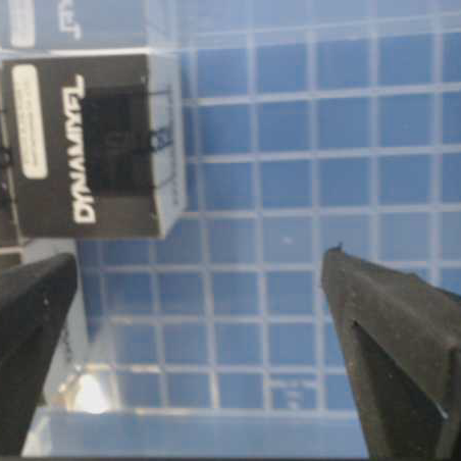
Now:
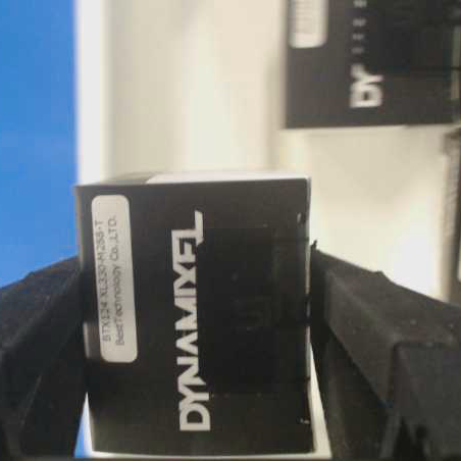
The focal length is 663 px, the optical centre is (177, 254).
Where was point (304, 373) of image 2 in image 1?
moved
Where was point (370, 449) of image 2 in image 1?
on the gripper
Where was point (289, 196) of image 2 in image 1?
moved
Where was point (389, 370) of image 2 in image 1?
on the gripper
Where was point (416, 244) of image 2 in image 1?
out of view
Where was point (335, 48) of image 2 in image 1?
out of view
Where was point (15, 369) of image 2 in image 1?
on the gripper
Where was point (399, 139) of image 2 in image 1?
out of view
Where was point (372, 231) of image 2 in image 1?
out of view
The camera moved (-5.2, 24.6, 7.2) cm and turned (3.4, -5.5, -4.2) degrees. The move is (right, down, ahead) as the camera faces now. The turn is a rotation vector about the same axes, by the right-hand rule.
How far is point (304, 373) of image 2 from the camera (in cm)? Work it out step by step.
Match in image 1: it moved, so can't triangulate
Depth by eye ~ 12.5 cm
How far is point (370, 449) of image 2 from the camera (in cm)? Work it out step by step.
Match in image 1: it moves with the camera, so can't triangulate
Depth by eye ~ 11.2 cm
